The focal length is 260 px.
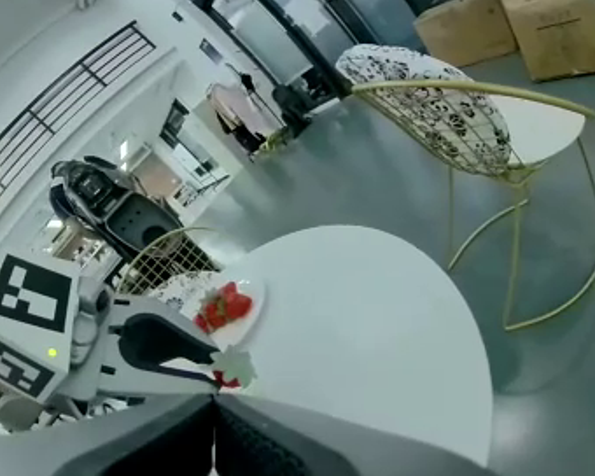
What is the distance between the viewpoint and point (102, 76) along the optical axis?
3341 mm

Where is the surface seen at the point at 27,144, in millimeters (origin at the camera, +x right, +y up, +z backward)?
(-4076, 1691, -2699)

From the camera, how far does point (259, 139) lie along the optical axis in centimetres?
415.3

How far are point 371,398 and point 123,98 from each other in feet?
16.499

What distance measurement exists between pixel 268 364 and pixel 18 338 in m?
0.212

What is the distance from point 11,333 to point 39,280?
4.2 centimetres

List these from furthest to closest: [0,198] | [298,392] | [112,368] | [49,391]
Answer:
[0,198] → [298,392] → [112,368] → [49,391]

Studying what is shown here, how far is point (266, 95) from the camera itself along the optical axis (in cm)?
381.0

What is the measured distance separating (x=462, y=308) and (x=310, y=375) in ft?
0.417

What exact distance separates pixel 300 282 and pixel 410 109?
41.7cm

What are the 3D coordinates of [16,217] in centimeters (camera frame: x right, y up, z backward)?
(-418.4, 46.7, -259.3)

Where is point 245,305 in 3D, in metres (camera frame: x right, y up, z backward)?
(-0.062, -0.084, -0.319)

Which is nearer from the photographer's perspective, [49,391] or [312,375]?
[49,391]

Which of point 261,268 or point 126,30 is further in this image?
point 126,30

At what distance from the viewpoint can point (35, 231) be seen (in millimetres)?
2844

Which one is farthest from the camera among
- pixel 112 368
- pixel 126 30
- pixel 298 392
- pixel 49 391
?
pixel 126 30

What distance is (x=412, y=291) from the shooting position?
217 mm

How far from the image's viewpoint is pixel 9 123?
243.9cm

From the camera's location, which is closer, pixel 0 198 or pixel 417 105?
pixel 417 105

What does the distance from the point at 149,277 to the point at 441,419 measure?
3.153 feet

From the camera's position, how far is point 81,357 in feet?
0.402

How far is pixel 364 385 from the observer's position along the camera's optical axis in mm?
178

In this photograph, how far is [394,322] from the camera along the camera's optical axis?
0.204 metres
